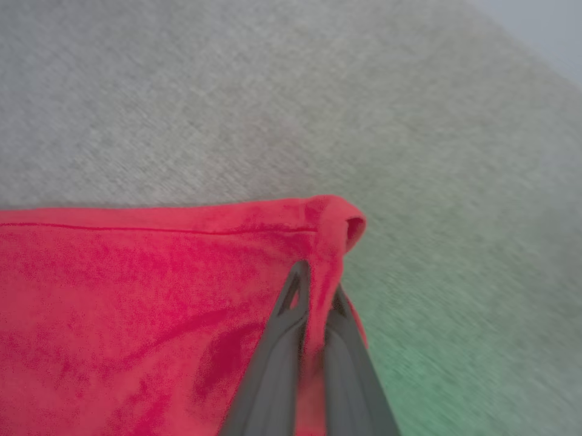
Q: How far is the point at (321, 52) from where the picture was taken, in cm? Use a full sentence.
A: In this image, the depth of the point at (321, 52) is roughly 13.5 centimeters.
Q: So how far away from us is the point at (560, 98) in this picture, in cm? Use a full sentence.
A: From where the picture was taken, the point at (560, 98) is about 12.2 centimeters away.
Q: From the camera, how far is the point at (36, 79), in cm? Use a full sentence.
A: In camera coordinates, the point at (36, 79) has a depth of 13.0 centimeters.
Q: Say the depth of the point at (453, 34). Answer in cm. Use a full sentence.
A: The image puts the point at (453, 34) at a depth of 13.3 centimeters.
Q: How far is the point at (115, 160) from where the picture was taken, in cm? Use a full sentence.
A: The point at (115, 160) has a depth from the camera of 12.6 centimeters.
